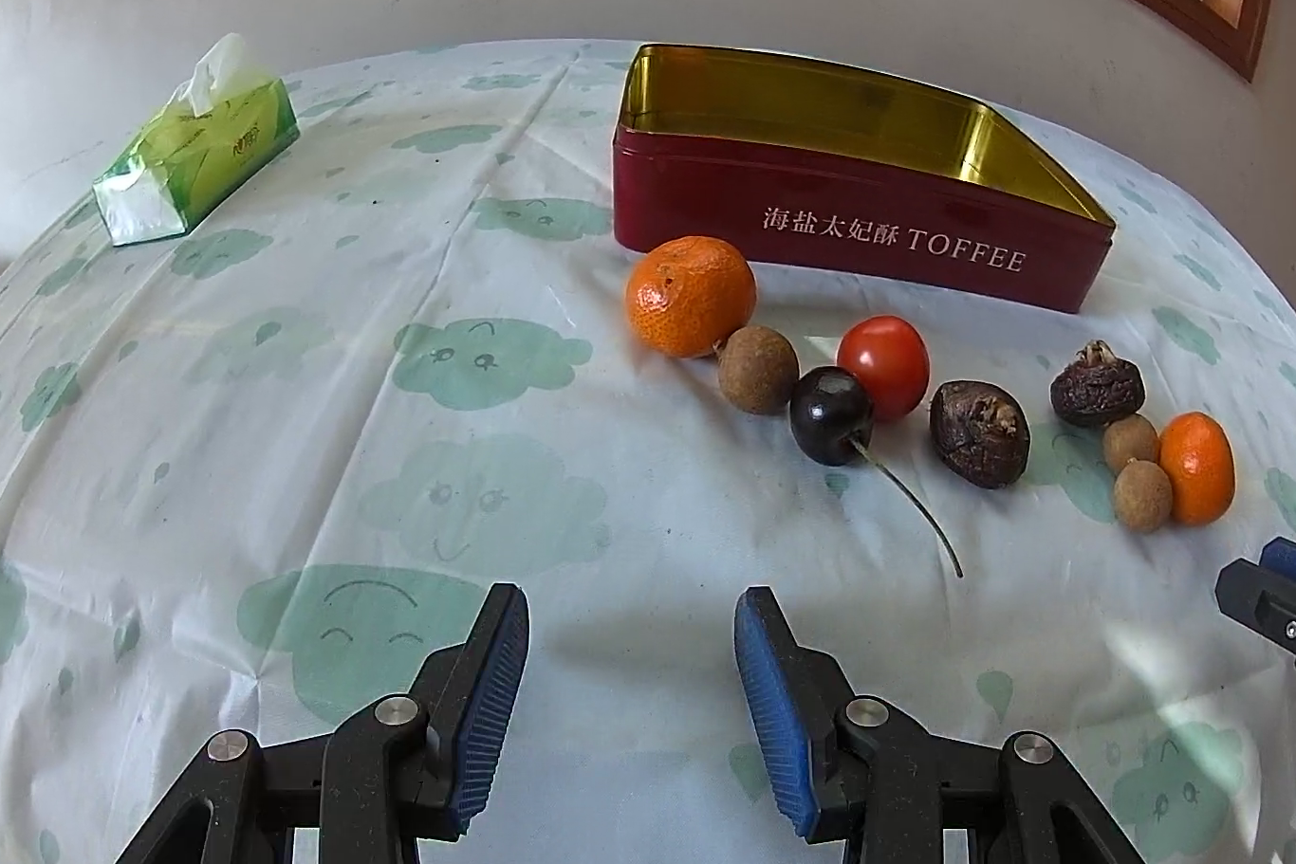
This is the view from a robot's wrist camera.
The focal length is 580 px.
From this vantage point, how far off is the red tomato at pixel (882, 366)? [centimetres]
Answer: 15.6 centimetres
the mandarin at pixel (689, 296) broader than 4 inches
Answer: no
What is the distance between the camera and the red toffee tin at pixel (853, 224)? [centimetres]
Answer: 20.6 centimetres
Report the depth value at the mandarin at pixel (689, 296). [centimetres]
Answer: 16.3 centimetres
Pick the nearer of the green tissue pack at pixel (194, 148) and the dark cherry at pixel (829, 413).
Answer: the dark cherry
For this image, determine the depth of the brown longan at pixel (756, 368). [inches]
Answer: 6.3 inches
